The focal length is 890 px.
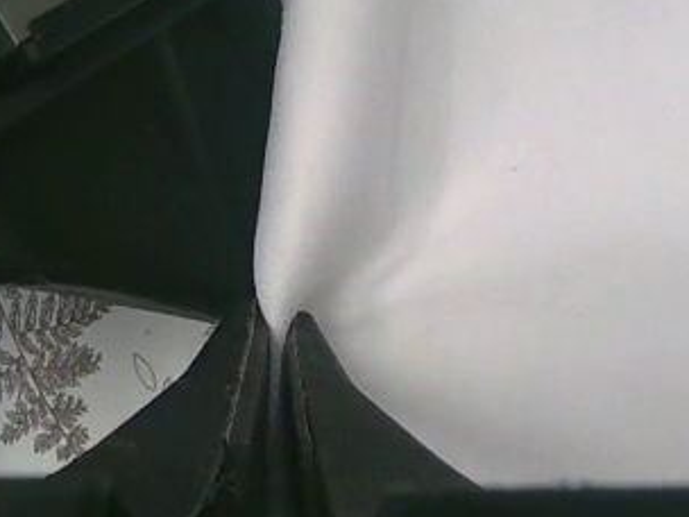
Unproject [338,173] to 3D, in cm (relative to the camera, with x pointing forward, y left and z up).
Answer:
(16.0, 0.1, 1.5)

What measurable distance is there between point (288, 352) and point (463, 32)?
0.091m

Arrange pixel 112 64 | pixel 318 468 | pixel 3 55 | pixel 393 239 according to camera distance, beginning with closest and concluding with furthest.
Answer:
pixel 318 468
pixel 3 55
pixel 112 64
pixel 393 239

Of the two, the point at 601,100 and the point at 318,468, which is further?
the point at 601,100

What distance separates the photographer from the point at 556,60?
18.2 centimetres

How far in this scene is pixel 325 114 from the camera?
0.512ft

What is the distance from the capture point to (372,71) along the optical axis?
16.2cm

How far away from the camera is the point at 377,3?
0.162m

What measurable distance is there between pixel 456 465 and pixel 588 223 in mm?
54

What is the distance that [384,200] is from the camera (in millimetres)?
173

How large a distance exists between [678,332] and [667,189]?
28 millimetres

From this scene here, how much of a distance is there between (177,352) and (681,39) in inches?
4.89

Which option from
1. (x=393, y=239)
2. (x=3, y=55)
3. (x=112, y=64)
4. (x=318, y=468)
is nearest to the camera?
(x=318, y=468)

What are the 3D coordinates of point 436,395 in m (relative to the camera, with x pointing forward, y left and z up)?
(0.178, -0.018, -0.027)

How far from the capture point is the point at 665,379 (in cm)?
17.8

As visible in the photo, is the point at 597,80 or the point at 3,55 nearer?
the point at 3,55

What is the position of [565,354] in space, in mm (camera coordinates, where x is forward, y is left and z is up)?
(179, -43, -19)

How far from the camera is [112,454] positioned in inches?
3.30

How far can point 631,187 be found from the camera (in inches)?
7.05

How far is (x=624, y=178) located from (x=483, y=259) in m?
0.032

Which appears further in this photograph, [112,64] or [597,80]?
[597,80]

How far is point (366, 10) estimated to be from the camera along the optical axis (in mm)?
160

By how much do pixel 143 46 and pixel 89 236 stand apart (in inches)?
1.22
